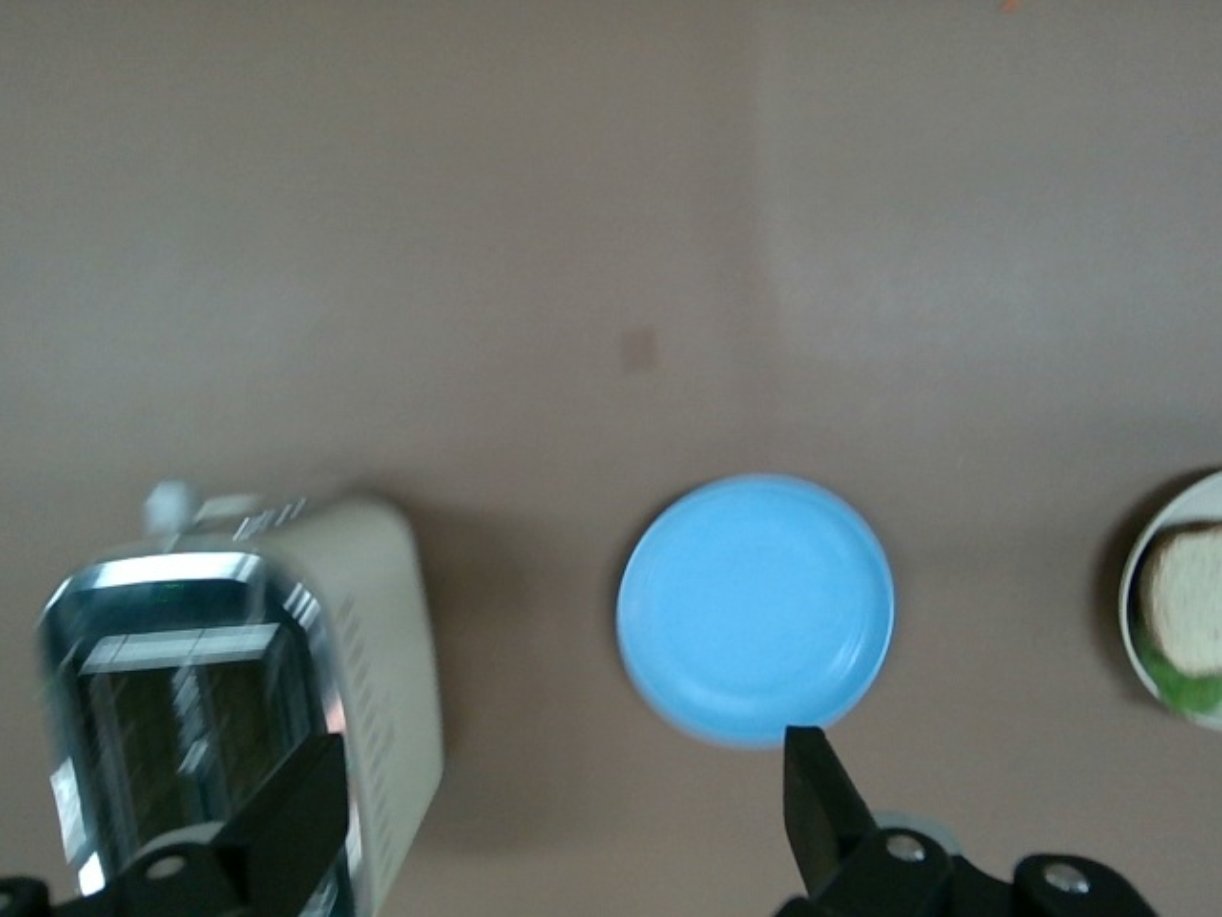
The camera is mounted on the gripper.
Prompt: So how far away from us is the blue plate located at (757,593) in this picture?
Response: Roughly 546 mm from the viewpoint.

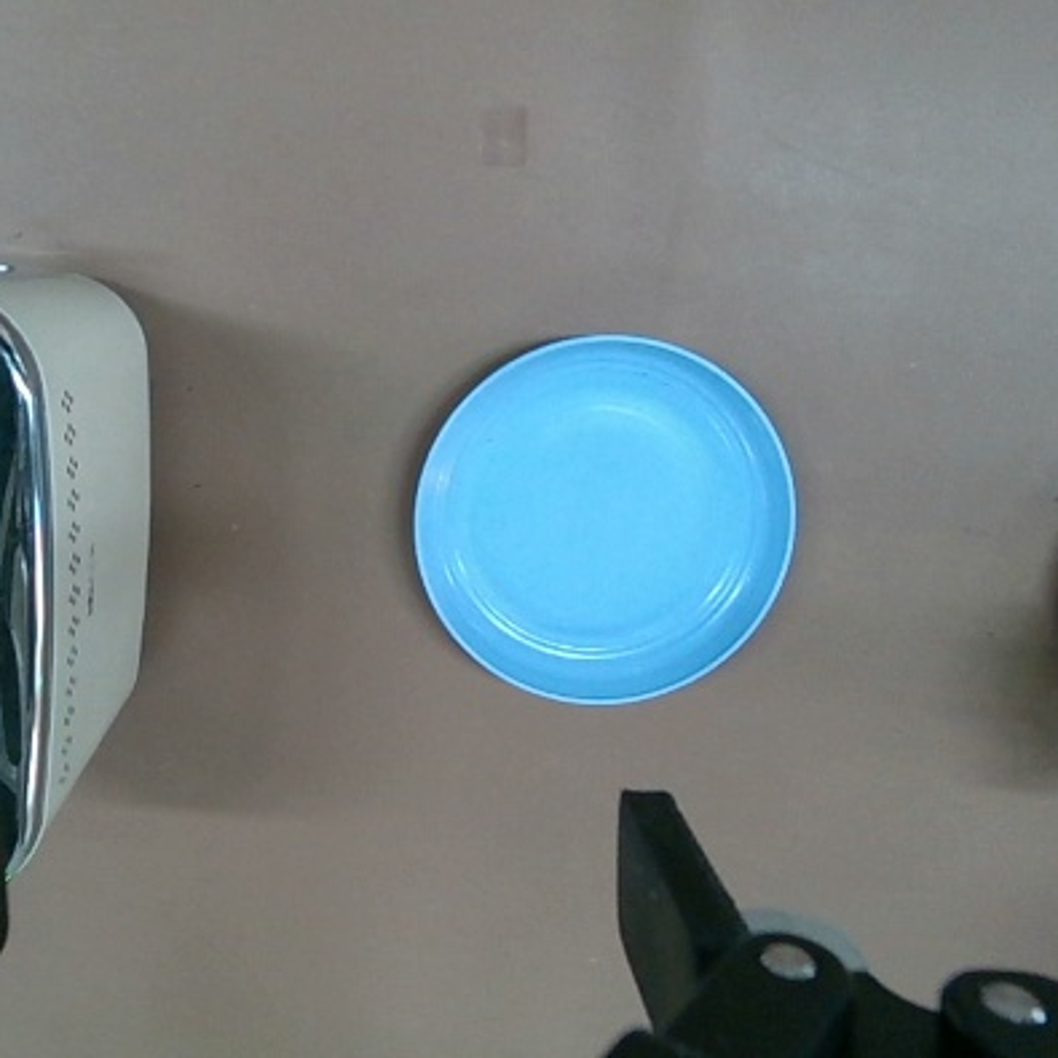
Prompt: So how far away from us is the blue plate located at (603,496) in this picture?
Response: Roughly 554 mm from the viewpoint.

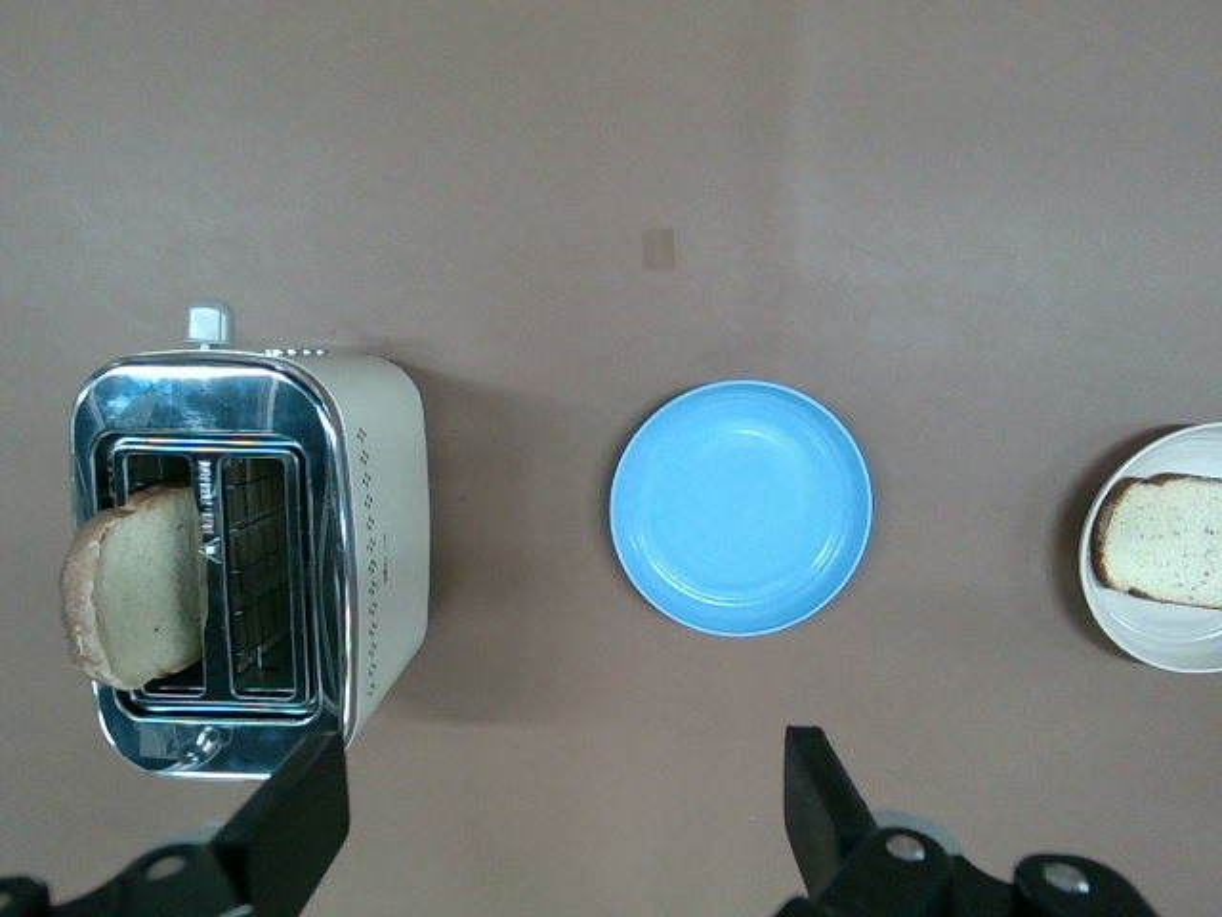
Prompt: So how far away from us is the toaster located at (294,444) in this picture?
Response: Roughly 395 mm from the viewpoint.

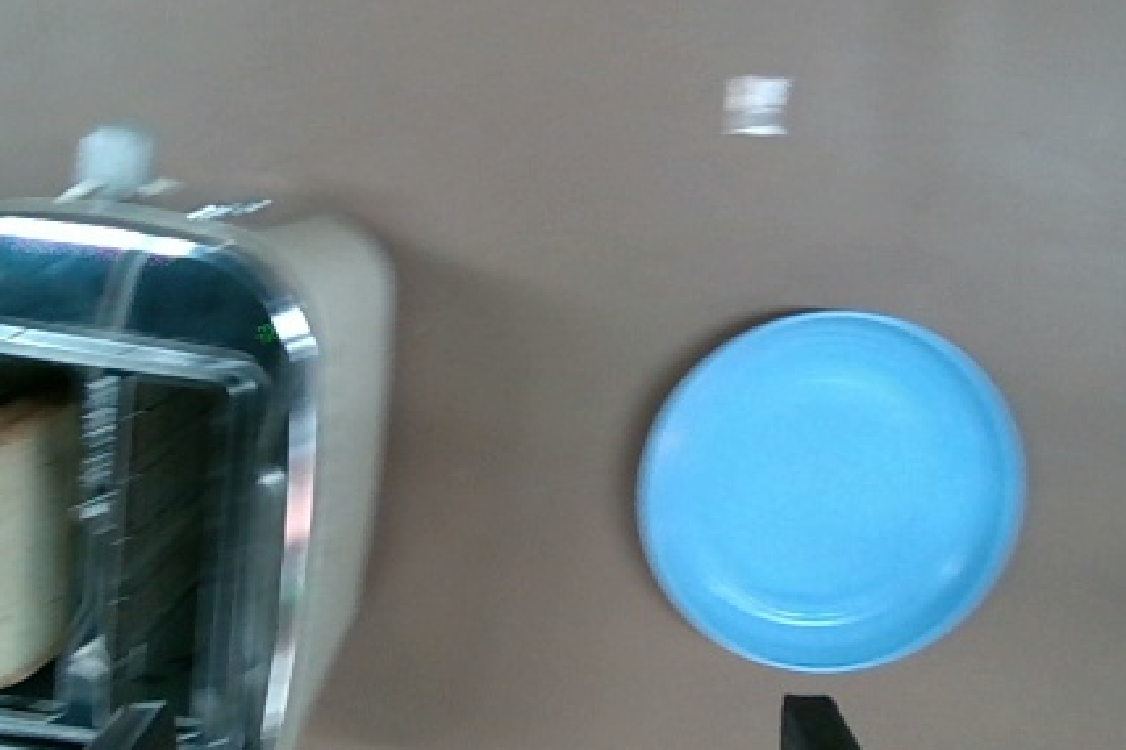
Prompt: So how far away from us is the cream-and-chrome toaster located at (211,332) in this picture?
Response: Roughly 356 mm from the viewpoint.

